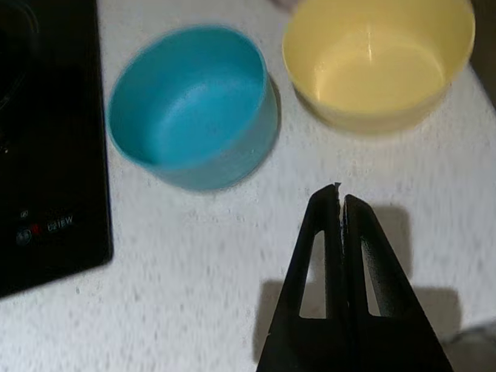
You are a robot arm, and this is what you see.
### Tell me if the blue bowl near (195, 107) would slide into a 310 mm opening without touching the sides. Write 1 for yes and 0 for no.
1

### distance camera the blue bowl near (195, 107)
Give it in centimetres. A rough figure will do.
31

